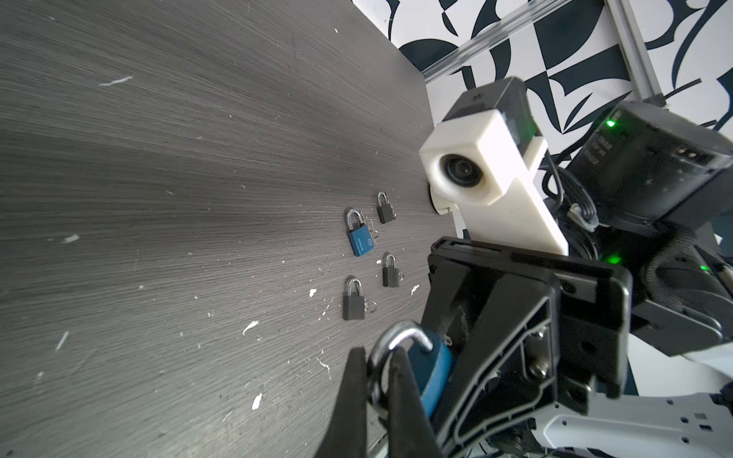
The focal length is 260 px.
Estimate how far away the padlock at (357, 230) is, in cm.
36.7
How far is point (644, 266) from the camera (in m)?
0.17
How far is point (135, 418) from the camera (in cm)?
17.0
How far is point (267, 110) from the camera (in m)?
0.30
